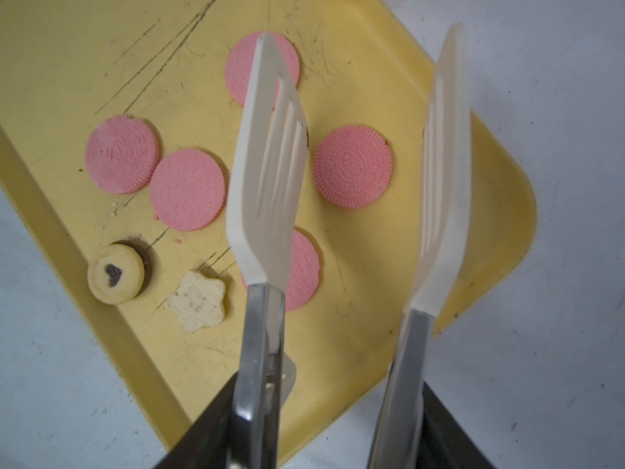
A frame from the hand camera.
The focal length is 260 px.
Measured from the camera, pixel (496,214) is thirteen centimetres away.
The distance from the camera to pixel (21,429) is sixteen centimetres.
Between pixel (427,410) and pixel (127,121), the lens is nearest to pixel (427,410).
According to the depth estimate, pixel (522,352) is thirteen centimetres from the camera.
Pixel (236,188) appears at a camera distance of eight centimetres.
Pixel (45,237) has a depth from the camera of fifteen centimetres.
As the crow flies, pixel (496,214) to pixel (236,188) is thirteen centimetres.
